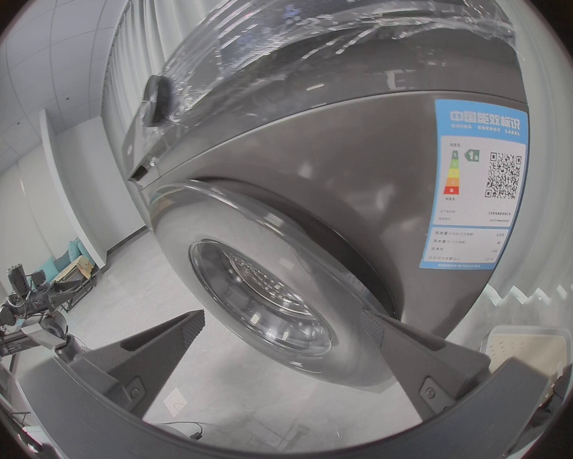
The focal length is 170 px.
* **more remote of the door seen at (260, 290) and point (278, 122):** The door seen at (260, 290).
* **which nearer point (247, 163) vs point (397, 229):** Point (397, 229).
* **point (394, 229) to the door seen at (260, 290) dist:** 39 cm.
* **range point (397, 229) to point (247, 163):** 12 cm.
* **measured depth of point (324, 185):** 11 cm.
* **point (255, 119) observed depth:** 10 cm.
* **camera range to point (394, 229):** 10 cm.
